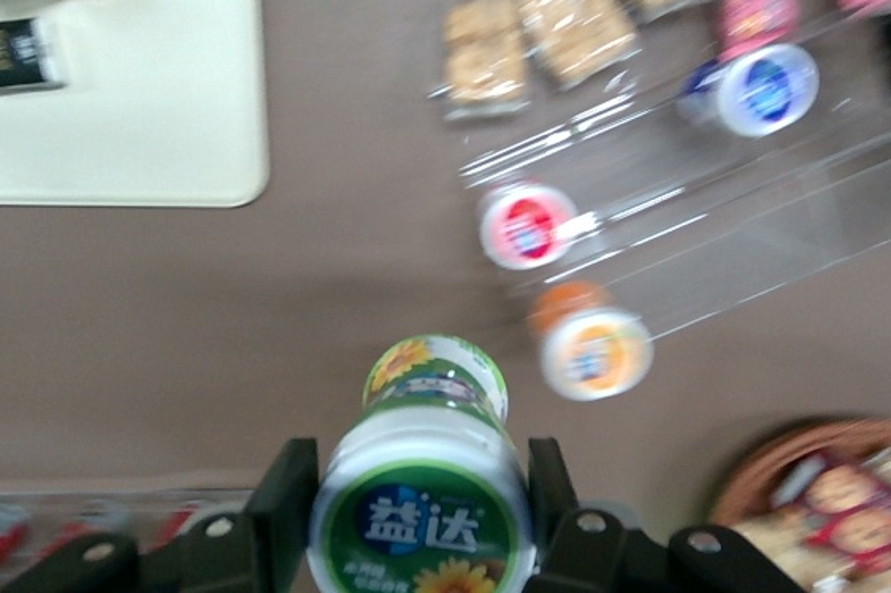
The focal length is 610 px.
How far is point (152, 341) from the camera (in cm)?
59.5
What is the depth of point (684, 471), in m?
0.65
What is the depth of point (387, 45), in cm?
54.8
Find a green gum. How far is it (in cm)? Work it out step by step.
Position in the image: (420, 525)
Opposite edges: (322, 483), (522, 483)
Span in the image = 522 - 322 = 200 px
Actual span ≈ 4.5 cm
Distance = focal length * actual span / span in the image = 610 * 4.5 / 200 = 13.7 cm
